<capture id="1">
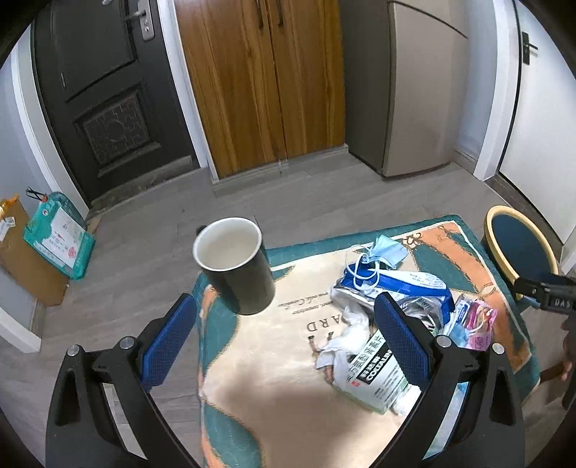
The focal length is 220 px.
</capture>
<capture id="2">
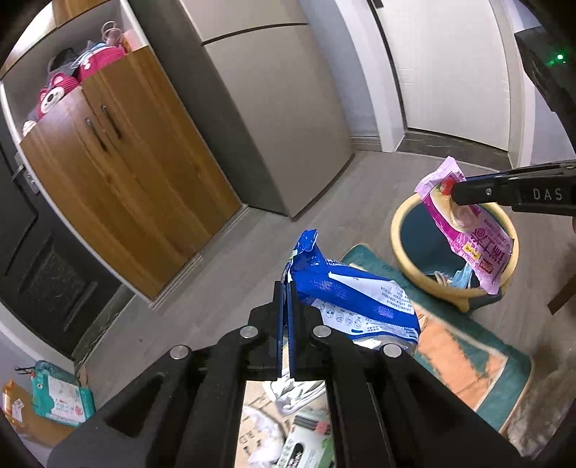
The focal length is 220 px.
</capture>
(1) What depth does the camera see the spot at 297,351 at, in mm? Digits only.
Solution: 73
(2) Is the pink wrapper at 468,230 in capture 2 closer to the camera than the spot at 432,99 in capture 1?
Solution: yes
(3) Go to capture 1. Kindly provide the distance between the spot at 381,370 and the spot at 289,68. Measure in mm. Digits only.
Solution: 875
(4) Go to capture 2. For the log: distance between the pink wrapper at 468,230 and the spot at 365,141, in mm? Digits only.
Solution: 1121
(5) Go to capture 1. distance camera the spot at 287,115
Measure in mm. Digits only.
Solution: 767
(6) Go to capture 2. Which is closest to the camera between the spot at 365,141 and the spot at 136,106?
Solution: spot at 136,106
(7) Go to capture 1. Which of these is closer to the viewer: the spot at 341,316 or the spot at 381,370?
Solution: spot at 381,370
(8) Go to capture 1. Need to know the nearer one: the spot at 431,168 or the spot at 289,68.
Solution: spot at 289,68
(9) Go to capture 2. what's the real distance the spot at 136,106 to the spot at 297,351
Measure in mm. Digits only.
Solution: 856
